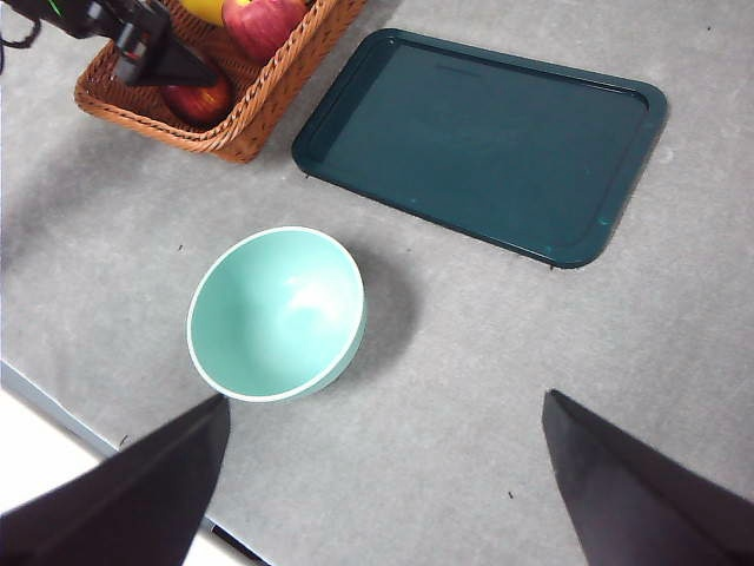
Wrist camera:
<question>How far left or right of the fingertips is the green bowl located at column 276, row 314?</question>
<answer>8.3cm to the left</answer>
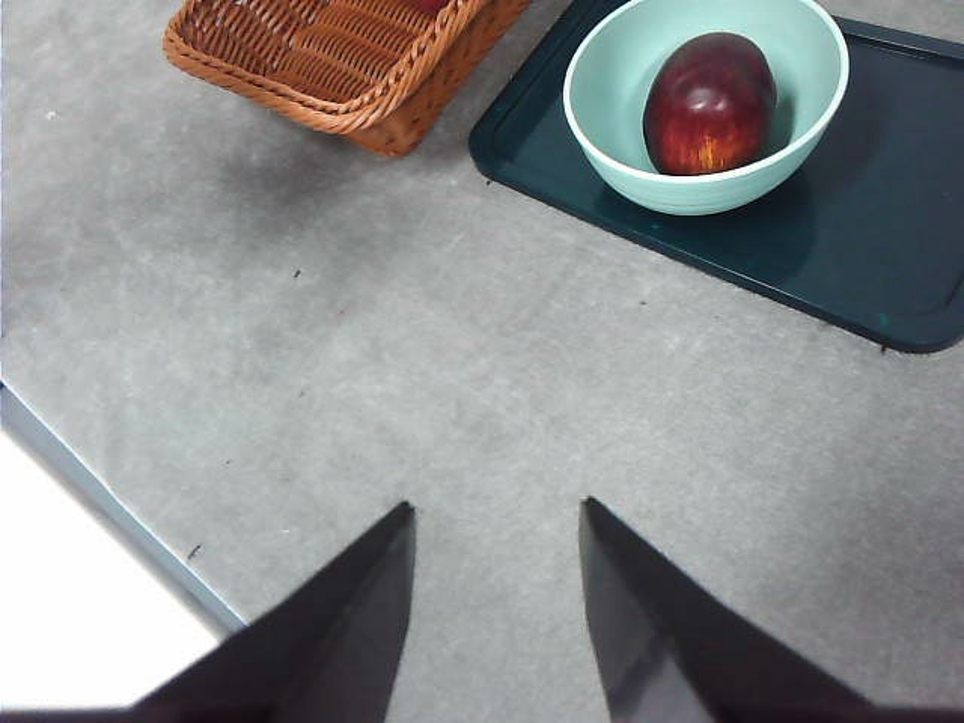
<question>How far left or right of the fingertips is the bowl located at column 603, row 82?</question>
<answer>5.4cm to the right</answer>
